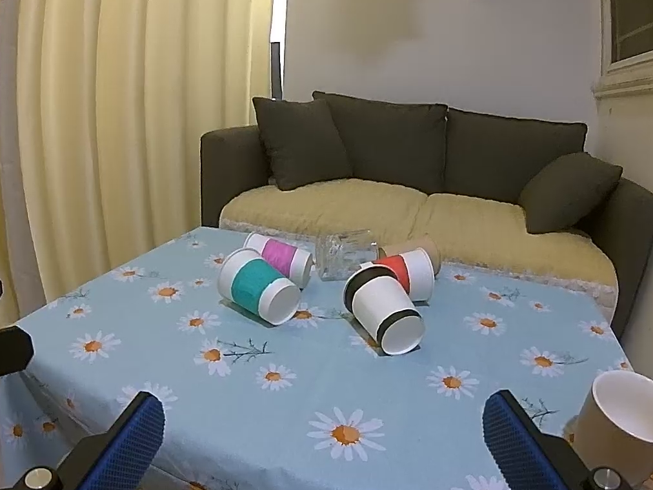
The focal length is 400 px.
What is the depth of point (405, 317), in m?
0.402
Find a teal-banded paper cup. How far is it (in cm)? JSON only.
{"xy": [248, 279], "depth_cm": 46.8}
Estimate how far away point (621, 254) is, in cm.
80.9
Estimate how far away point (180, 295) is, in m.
0.531
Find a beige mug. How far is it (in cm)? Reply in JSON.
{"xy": [621, 407], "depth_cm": 25.7}
